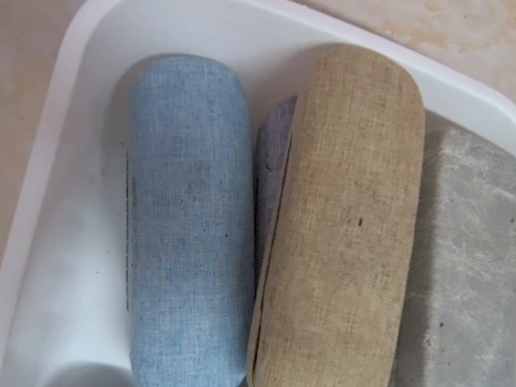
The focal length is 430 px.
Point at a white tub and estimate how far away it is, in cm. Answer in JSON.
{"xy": [55, 342], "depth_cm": 20.9}
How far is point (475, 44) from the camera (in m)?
0.31
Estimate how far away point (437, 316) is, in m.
0.19
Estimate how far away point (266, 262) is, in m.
0.19
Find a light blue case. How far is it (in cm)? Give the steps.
Location: (190, 282)
Edges: (127, 229), (252, 229)
Size in pixels = 252 - 127 = 125 px
True size: about 6.0 cm
Distance from the camera = focal length * true size / size in pixels = 430 * 6.0 / 125 = 20.6 cm
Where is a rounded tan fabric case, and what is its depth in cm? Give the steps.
Location: (334, 271)
Edges: (269, 232), (409, 258)
Size in pixels = sqrt((409 - 269)^2 + (258 - 232)^2) = 142 px
True size: about 6.1 cm
Distance from the camera = focal length * true size / size in pixels = 430 * 6.1 / 142 = 18.5 cm
